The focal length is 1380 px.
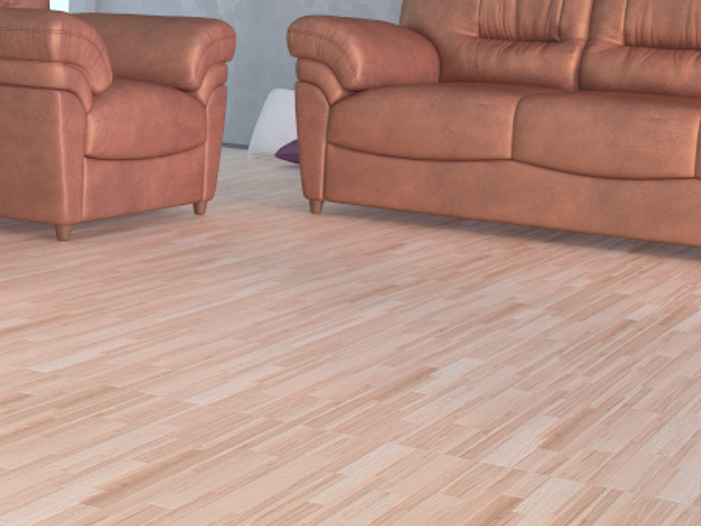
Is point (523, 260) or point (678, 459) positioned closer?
point (678, 459)

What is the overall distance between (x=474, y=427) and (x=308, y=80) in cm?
242

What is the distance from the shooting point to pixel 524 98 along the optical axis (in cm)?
421

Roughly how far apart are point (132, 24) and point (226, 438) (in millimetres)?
2516

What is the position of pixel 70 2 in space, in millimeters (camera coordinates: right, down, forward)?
(-1414, -1315, 6899)

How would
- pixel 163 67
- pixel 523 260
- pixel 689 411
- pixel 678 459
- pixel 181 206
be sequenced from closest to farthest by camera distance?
pixel 678 459
pixel 689 411
pixel 523 260
pixel 163 67
pixel 181 206

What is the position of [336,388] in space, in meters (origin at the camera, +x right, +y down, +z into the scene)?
(-0.02, 0.22, 2.44)

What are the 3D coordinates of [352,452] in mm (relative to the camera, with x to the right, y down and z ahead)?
(2, 282, 2085)

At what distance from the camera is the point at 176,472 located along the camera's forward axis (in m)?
1.95

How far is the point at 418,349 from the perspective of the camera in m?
2.76

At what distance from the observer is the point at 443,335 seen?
2898 millimetres

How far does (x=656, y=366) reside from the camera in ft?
8.97

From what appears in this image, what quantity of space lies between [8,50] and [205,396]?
165cm

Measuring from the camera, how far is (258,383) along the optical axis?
244 cm

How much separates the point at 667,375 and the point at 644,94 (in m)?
2.00

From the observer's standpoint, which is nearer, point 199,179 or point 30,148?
point 30,148

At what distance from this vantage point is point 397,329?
2.93 metres

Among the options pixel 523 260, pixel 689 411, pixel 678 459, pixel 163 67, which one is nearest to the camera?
pixel 678 459

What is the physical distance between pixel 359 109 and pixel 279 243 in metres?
0.68

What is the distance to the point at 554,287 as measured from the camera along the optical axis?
11.5 ft

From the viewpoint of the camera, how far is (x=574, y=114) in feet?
13.4

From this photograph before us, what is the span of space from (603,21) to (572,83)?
0.24 metres

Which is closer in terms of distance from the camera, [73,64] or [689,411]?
[689,411]
